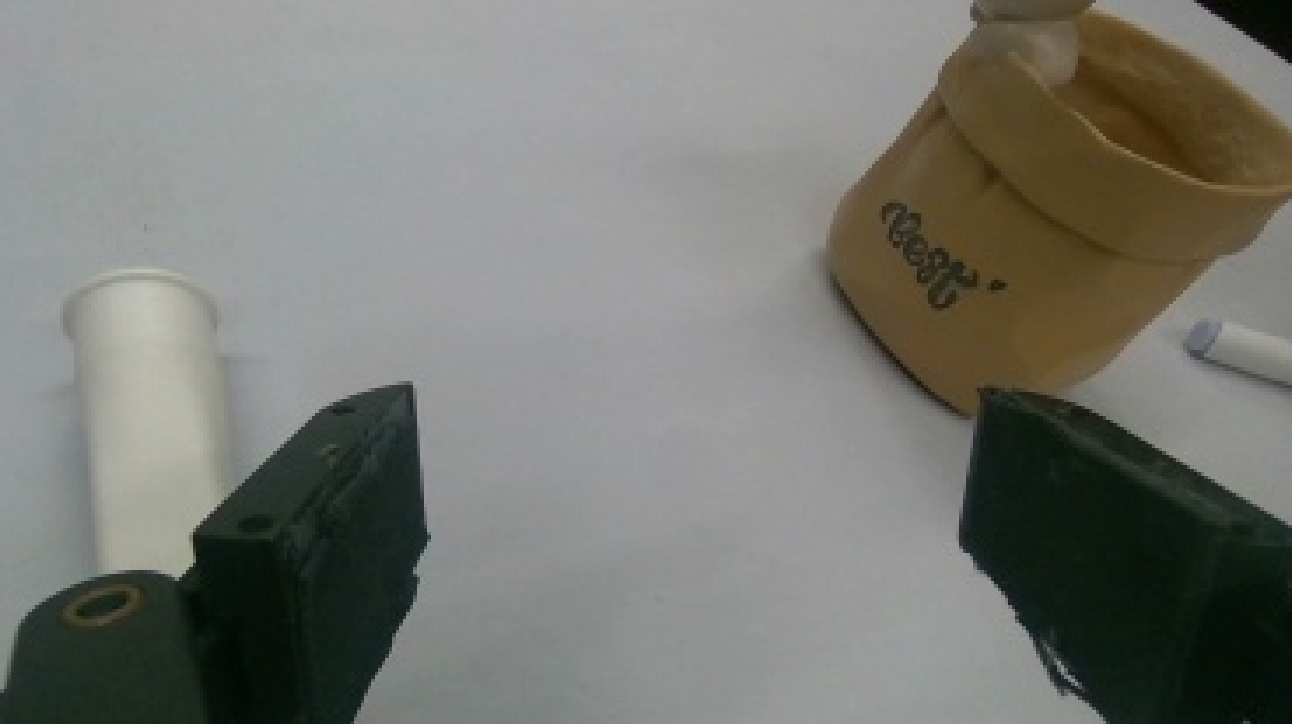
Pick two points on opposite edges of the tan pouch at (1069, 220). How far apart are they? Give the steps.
True size ≈ 7.2 cm
Opposite edges: (937, 88), (1158, 308)
Size in pixels = √((1158 - 937)² + (308 - 88)²) = 312 px
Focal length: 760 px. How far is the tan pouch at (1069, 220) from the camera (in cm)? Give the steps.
Distance = focal length × true size / size in pixels = 760 × 7.2 / 312 = 17.5 cm
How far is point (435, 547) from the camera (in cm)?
15.0
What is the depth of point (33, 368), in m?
0.155
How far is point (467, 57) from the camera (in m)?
0.263
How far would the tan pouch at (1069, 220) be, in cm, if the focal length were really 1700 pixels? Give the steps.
Distance = focal length × true size / size in pixels = 1700 × 7.2 / 312 = 39.2 cm
